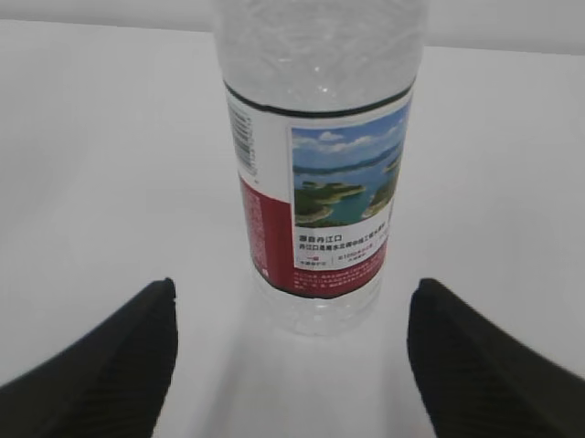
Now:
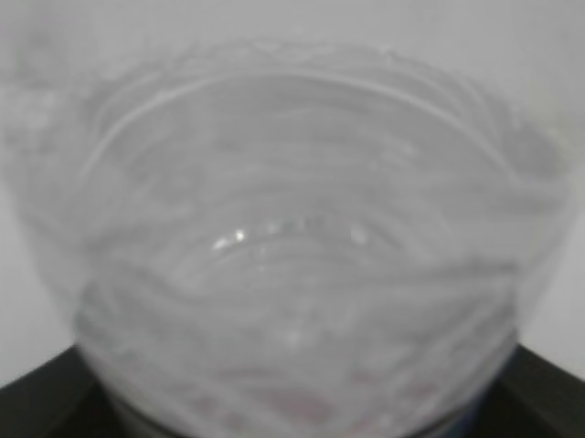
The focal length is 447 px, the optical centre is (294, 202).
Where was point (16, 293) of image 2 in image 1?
[125, 160]
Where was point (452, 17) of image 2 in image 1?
out of view
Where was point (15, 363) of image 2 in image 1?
[132, 197]
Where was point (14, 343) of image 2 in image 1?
[129, 187]
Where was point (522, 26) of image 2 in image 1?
out of view
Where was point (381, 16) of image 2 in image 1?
out of view
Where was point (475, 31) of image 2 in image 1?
out of view
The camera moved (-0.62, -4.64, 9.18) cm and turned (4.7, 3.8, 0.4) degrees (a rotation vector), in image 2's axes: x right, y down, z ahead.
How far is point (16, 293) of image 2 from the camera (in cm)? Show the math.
Same point in image 1: (125, 160)
Lens distortion: small
Corrected for the turn = (125, 160) rotated by (-4.7, -3.8, -0.4) degrees = (91, 197)
Shift in y = 197 - 293 = -96 px
Pixels from centre = 197 - 202 = -5 px
Depth = (focal length * move down - pixels from centre * move ahead) / shift = (447 * (-4.64) - (-5) * 9.18) / (-96) = (-2074.08 - (-45.9)) / (-96) = -2028.18 / (-96) = 21.1 cm
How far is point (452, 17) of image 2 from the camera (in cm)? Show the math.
Same point in image 1: out of view, so can't triangulate
Depth ≈ 32.3 cm
